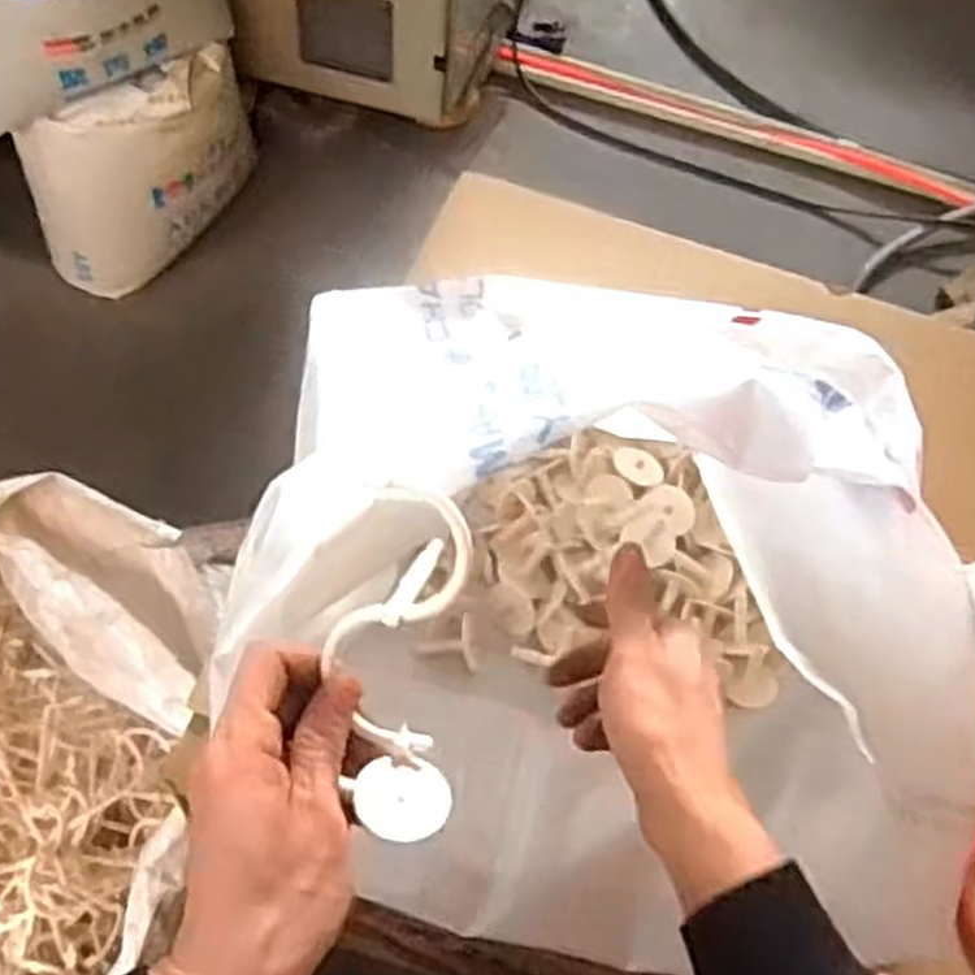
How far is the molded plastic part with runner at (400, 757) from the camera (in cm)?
39.8
